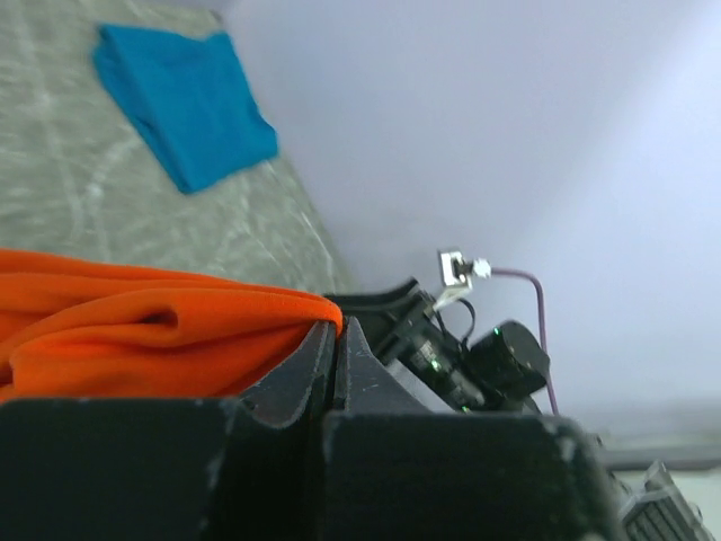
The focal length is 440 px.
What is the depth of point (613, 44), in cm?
55.6
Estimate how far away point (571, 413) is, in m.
0.78
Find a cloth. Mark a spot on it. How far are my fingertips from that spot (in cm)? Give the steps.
Where the fingertips would meet: pixel (341, 325), depth ~ 14.9 cm
Cloth: pixel (181, 89), depth ~ 63.9 cm
Forward = object depth - fingertip depth = 63.9 - 14.9 = 49.0 cm
Right of the fingertips ~ -25.2 cm
Down from the fingertips ~ -28.6 cm
Total distance = sqrt(forward**2 + right**2 + down**2) = sqrt(49.0**2 + (-25.2)**2 + (-28.6)**2) = 62.1 cm
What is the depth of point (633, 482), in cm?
64.3
